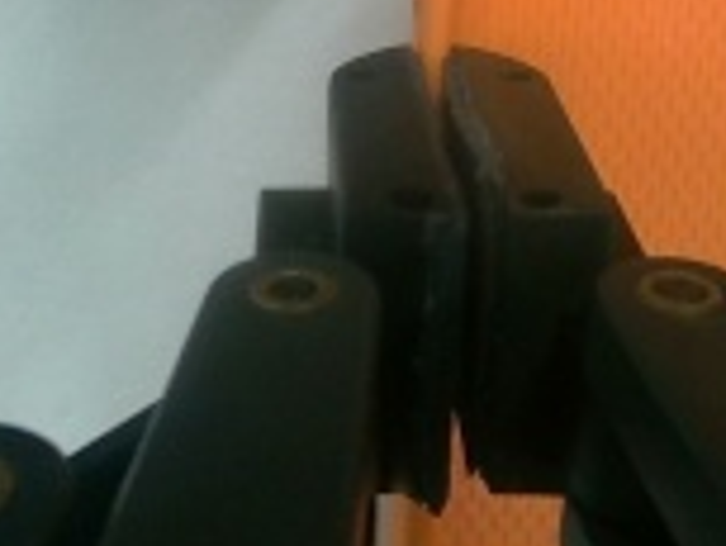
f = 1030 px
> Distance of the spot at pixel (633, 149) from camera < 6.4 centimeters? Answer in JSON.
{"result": false}
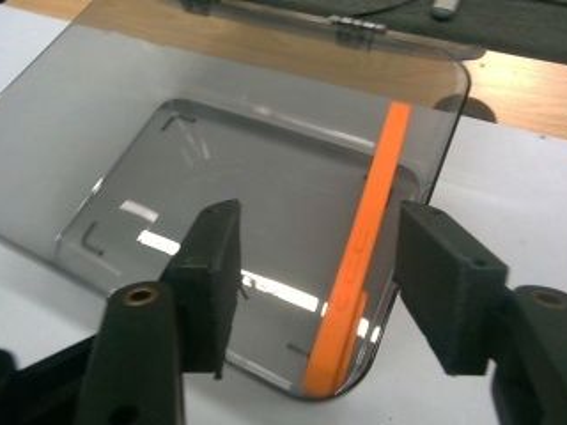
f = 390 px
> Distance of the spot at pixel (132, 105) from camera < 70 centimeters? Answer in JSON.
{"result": true}
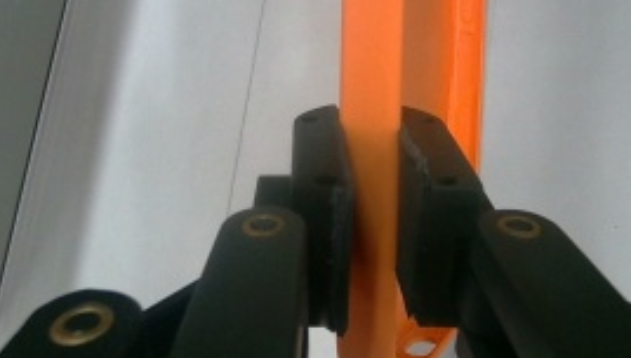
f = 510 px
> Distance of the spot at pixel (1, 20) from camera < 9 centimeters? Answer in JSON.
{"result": false}
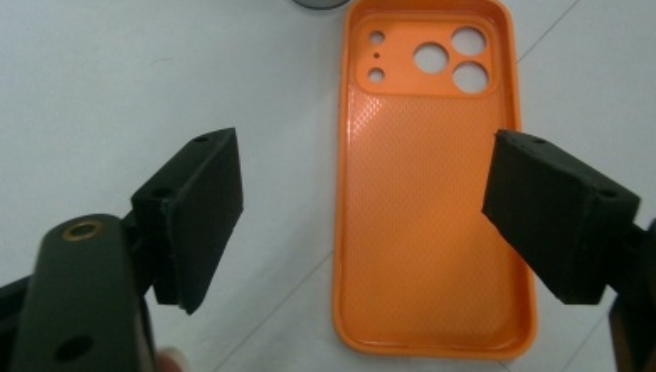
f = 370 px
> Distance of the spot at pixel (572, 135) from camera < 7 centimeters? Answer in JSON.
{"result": false}
